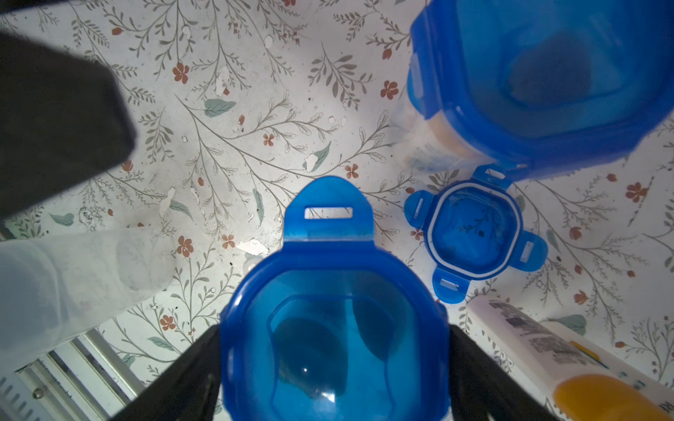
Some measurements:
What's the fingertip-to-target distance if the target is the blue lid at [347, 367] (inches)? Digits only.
0.4
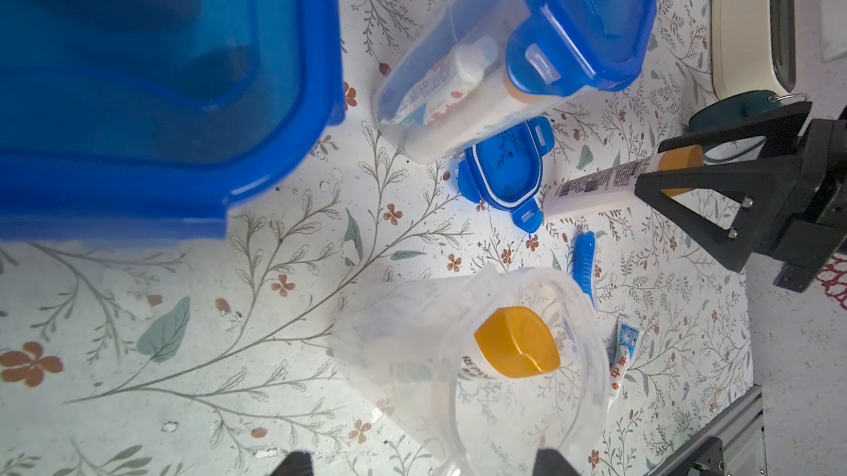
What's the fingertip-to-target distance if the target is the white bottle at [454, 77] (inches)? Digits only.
6.2
